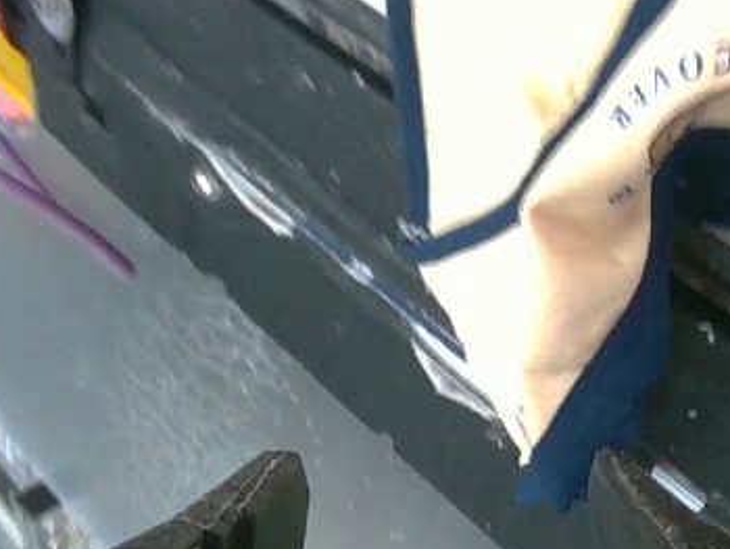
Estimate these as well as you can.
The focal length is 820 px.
Q1. If you stretched a string from pixel (336,103) straight to pixel (213,109), how long would it be? No need to be exact. Write numbers in words.
A1. three inches

Q2. So how far away from us is pixel (453,539) in this picture? No need to be exact. Write numbers in words.
A2. twelve inches

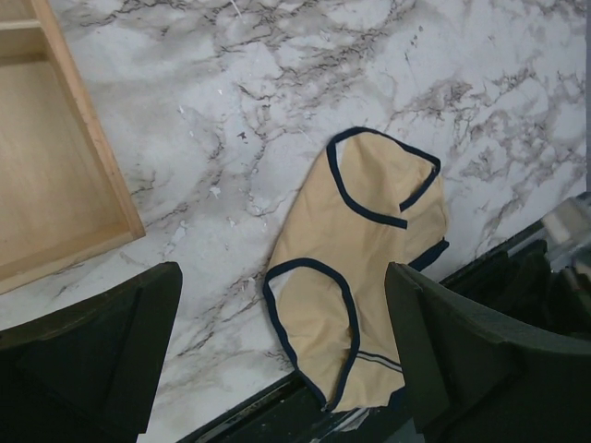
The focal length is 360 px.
Q3. If you stretched a string from pixel (154,193) straight to pixel (119,189), how long would it be? No need to be exact. Write numbers in words.
A3. two inches

Q4. So how far away from us is pixel (184,119) in this picture? No need to be exact. Write numbers in words.
A4. ten inches

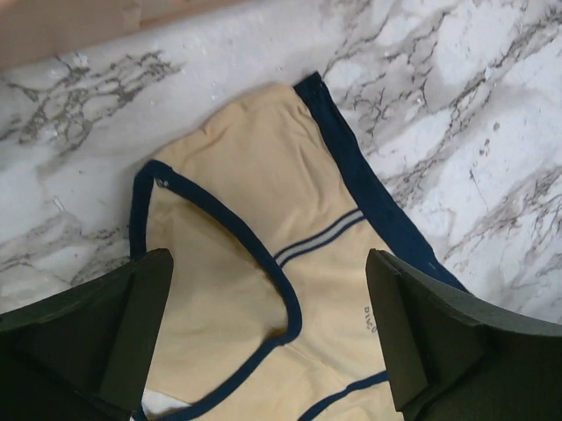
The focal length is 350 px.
Q5. If you stretched a string from pixel (332,395) straight to pixel (110,57), how long would it be? No need to be exact. Write numbers in words.
A5. ten inches

Q6. So how far away from us is pixel (110,57) in this picture? No need to be exact. Write numbers in words.
A6. five inches

